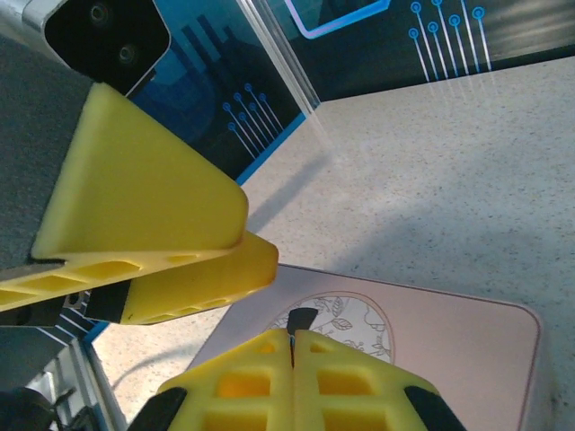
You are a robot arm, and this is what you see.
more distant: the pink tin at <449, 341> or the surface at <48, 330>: The surface at <48, 330>.
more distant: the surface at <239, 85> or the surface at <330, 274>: The surface at <239, 85>.
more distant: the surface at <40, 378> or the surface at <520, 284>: The surface at <40, 378>.
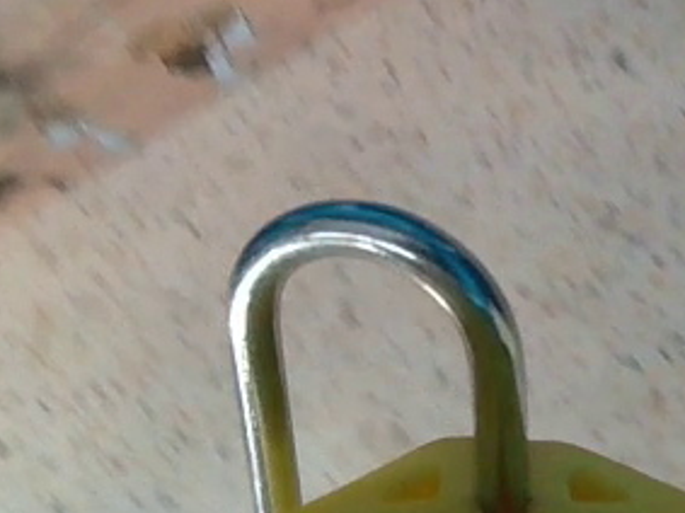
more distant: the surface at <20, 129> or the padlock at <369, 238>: The surface at <20, 129>.
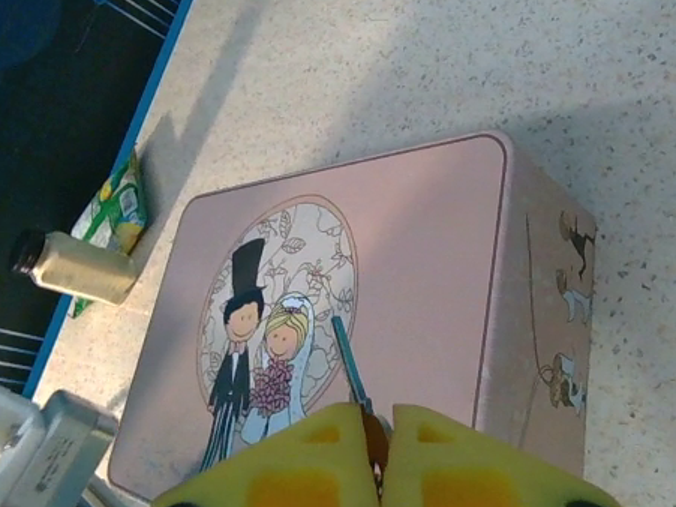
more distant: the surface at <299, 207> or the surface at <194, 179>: The surface at <194, 179>.
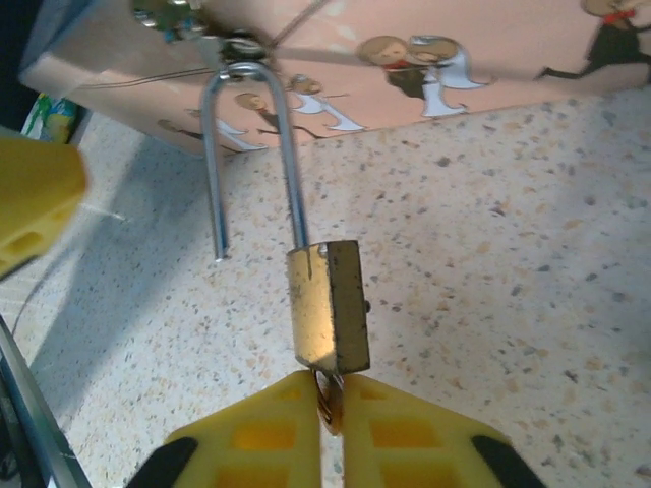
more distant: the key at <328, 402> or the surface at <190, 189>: The surface at <190, 189>.
